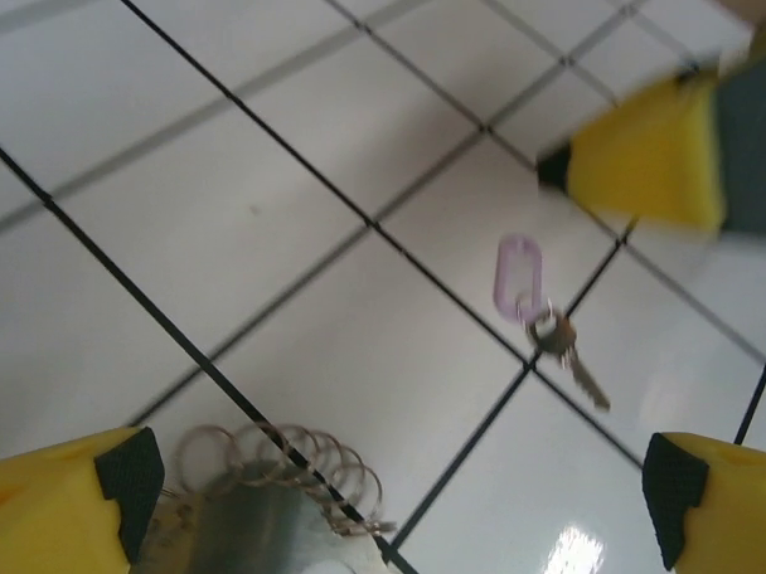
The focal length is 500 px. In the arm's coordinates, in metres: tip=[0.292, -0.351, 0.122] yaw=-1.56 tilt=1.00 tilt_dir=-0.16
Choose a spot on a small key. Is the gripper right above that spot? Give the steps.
Small key: at (520, 276)
Where the gripper would land: (328, 504)
Offset right in the picture ≈ 0.088 m
Offset up in the picture ≈ 0.105 m
Picture right, in the arm's axes = (cos(yaw), sin(yaw)) = (cos(-1.56), sin(-1.56)) = (0.011, -1.000)
Picture up, in the arm's axes = (-sin(yaw), cos(yaw)) = (1.000, 0.011)
Move = offset right * picture right + offset up * picture up = 0.088 * (0.011, -1.000) + 0.105 * (1.000, 0.011) = (0.106, -0.087) m
Goal = tip + move = (0.292, -0.351) + (0.106, -0.087) = (0.398, -0.438) m
Distance to move = sqrt(0.106^2 + (-0.087)^2) = 0.137 m
Lined up (within 0.02 m)? 0.137 >= 0.02, so no
